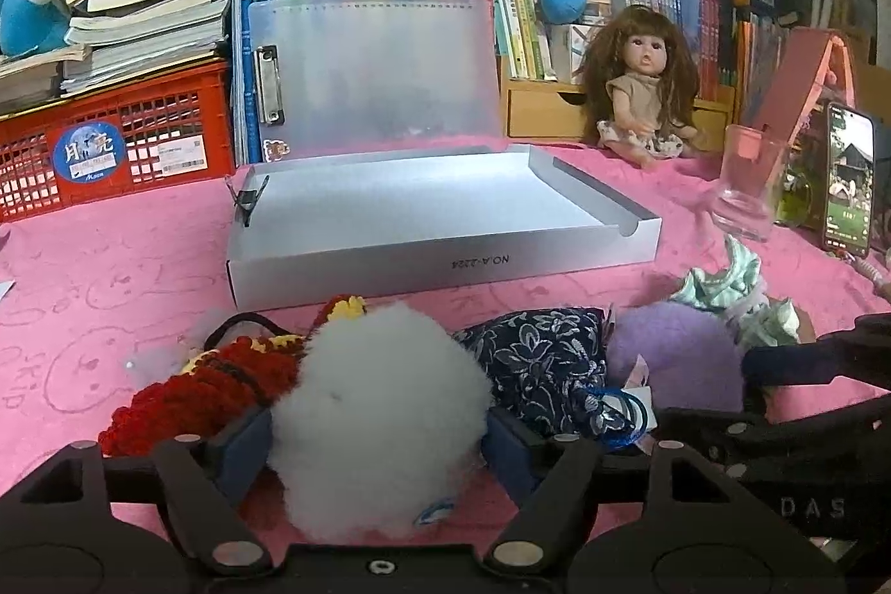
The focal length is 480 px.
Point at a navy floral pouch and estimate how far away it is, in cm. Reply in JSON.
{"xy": [544, 364], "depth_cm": 18.5}
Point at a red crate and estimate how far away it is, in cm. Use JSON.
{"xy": [95, 152], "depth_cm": 51.2}
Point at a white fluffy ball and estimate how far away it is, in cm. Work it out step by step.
Location: (383, 408)
Endpoints: (296, 387), (463, 479)
Span in the image = sqrt((463 - 296)**2 + (479 - 387)**2) = 191 px
Actual span ~ 5.7 cm
Depth = focal length * actual span / span in the image = 480 * 5.7 / 191 = 14.3 cm
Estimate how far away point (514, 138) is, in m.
0.642
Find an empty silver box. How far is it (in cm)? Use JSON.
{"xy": [448, 261], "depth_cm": 28.7}
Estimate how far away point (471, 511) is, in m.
0.163
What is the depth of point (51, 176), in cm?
50.8
